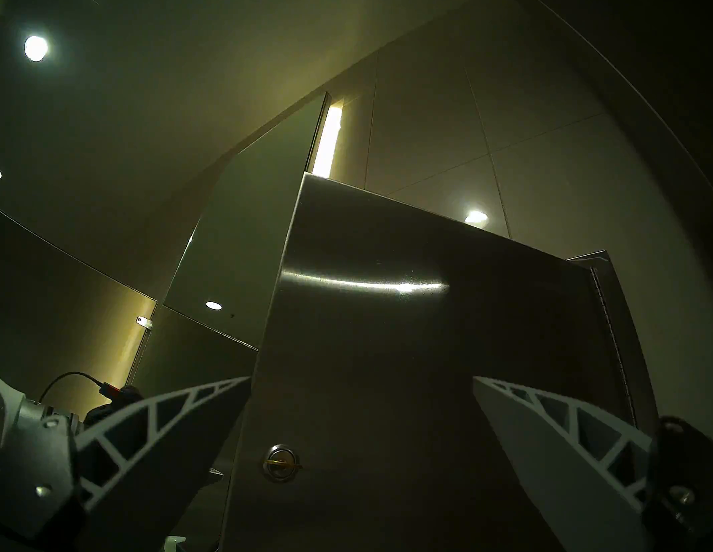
Input: The spot at x=156, y=152 is how far from the camera?
Output: 1.662 metres
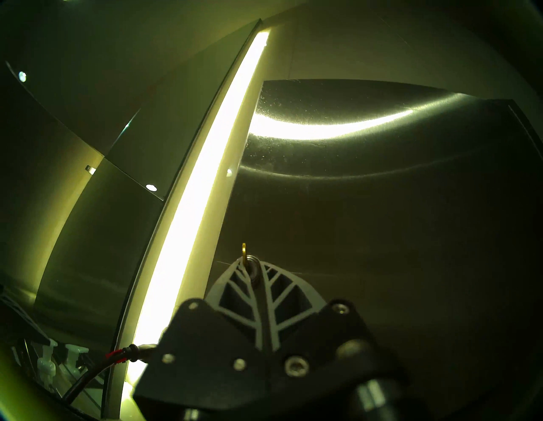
Input: The spot at x=125, y=48 is how far from the camera?
Output: 1.175 metres
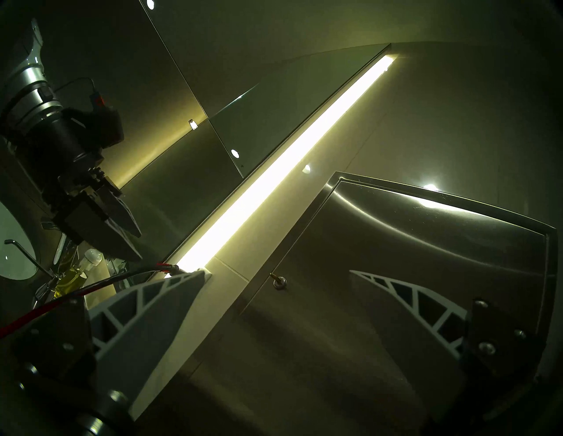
Input: The spot at x=364, y=186 is how far from the camera?
Output: 0.421 metres
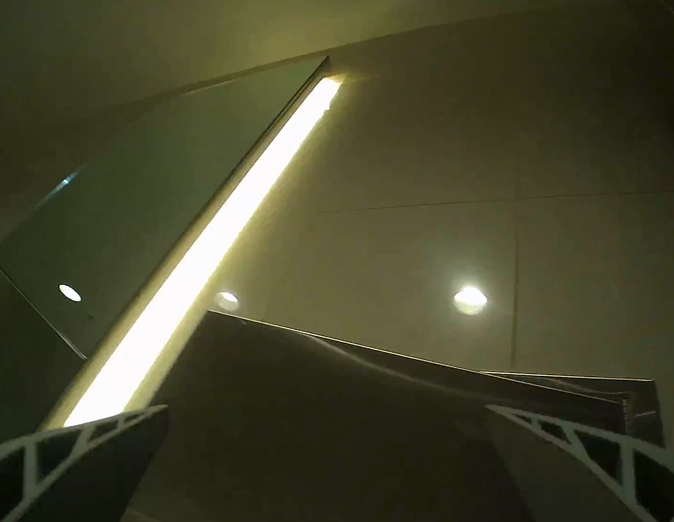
Input: The spot at x=354, y=135 is how far from the camera?
Output: 0.944 metres
